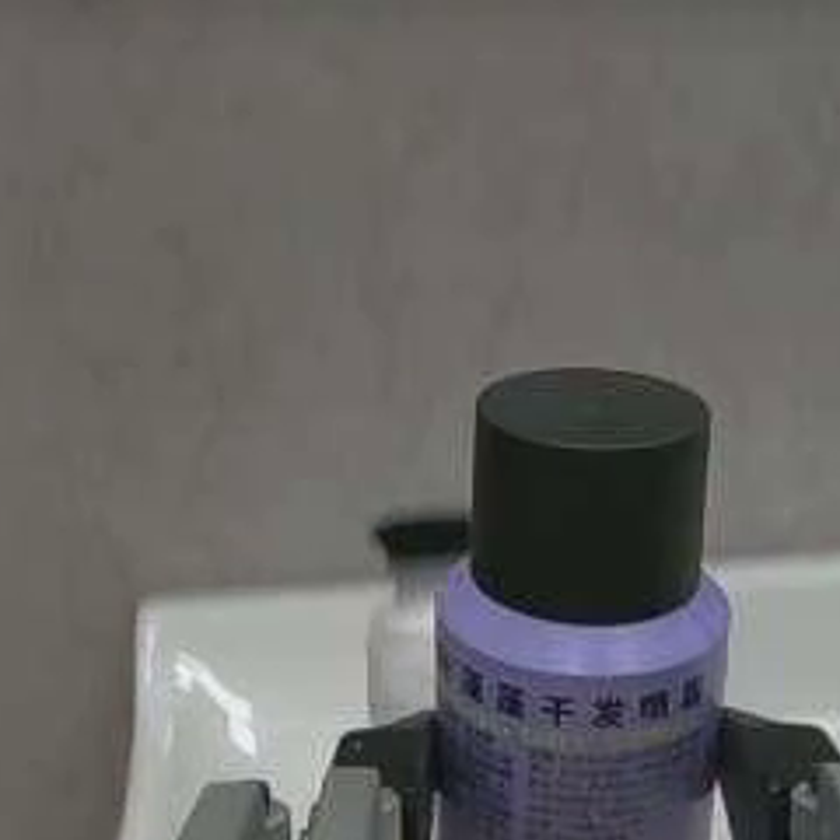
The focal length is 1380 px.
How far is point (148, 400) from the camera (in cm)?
53.1
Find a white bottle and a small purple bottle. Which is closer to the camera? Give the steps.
White bottle: pixel (421, 547), depth ≈ 37.3 cm
Small purple bottle: pixel (586, 617), depth ≈ 18.5 cm
Comparison: 18.5 < 37.3
Closer to the camera: small purple bottle
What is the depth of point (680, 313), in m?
0.56
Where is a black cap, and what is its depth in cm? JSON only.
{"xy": [586, 456], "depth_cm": 17.8}
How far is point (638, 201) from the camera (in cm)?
54.9
